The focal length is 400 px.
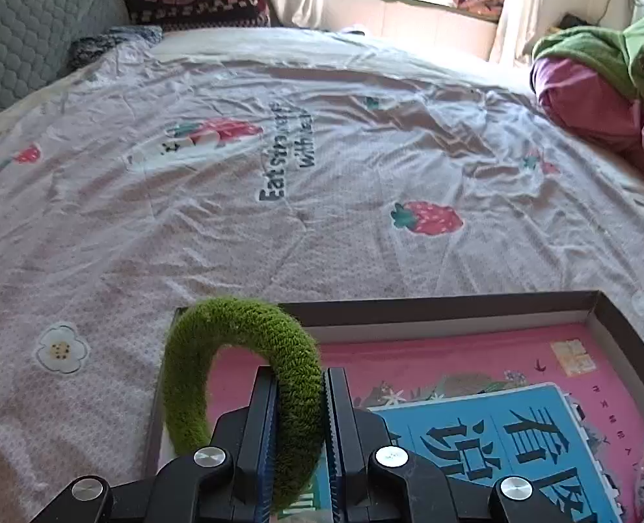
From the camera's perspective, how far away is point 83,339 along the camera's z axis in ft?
0.69

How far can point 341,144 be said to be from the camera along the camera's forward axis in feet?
1.54

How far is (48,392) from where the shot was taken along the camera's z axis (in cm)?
17.7

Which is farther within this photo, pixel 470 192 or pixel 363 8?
pixel 363 8

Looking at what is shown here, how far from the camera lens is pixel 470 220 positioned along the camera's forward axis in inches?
14.83

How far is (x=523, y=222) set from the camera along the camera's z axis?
0.39 m

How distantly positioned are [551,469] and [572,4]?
3.45 metres

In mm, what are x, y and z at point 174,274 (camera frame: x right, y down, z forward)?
(-105, 9, 271)

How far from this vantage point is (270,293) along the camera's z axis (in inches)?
10.83

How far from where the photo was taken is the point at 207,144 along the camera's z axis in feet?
1.42

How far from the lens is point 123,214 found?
1.022 feet

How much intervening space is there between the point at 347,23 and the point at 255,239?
8.538 ft

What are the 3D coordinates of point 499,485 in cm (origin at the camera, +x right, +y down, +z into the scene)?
(3.7, 4.6, 6.8)

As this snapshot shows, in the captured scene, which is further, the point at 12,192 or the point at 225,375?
the point at 12,192

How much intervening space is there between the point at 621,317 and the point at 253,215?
0.31 m

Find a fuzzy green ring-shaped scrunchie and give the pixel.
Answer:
(239, 369)

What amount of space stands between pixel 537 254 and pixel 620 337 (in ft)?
0.43

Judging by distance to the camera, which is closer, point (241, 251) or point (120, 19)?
point (241, 251)
